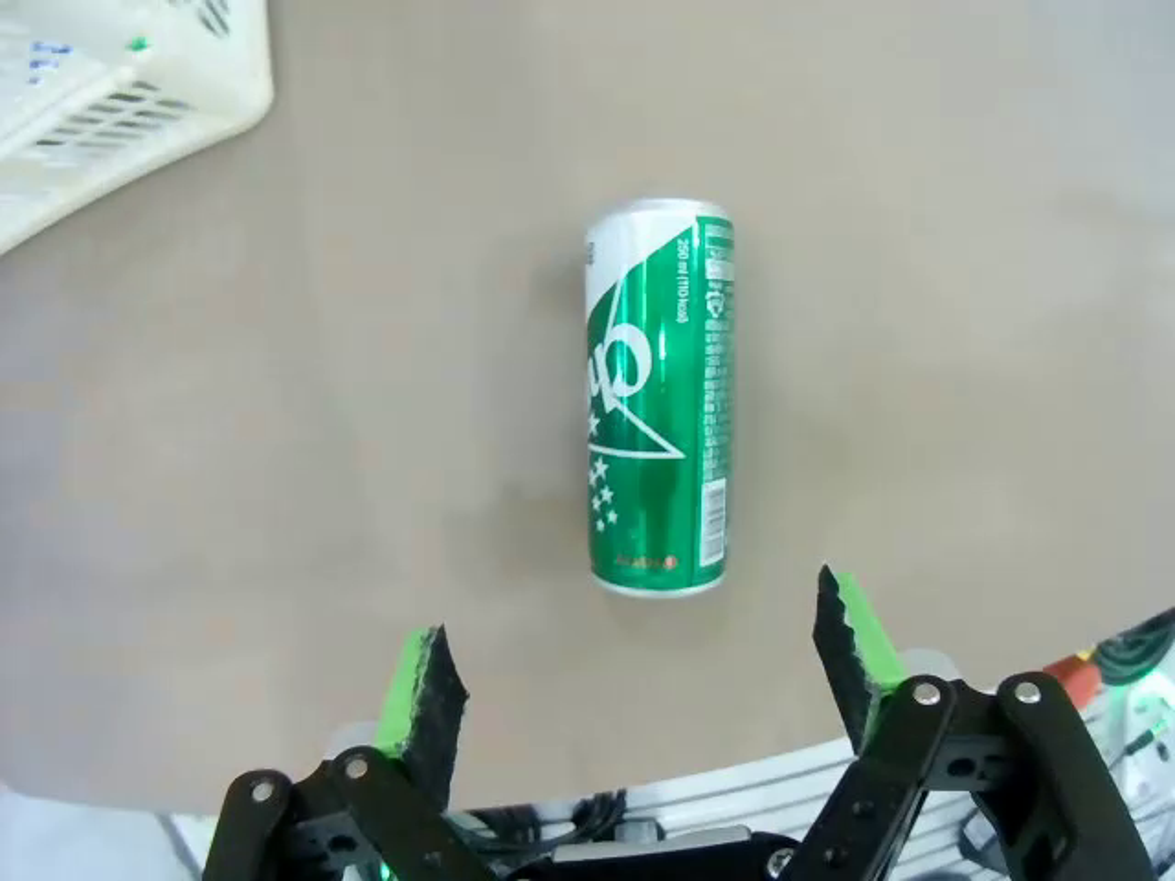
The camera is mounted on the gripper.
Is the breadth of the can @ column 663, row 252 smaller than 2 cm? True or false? False.
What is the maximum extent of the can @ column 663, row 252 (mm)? 133 mm.
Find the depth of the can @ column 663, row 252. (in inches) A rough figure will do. 8 in.
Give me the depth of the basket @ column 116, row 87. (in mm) 158 mm.
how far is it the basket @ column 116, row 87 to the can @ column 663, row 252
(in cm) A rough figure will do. 20 cm.
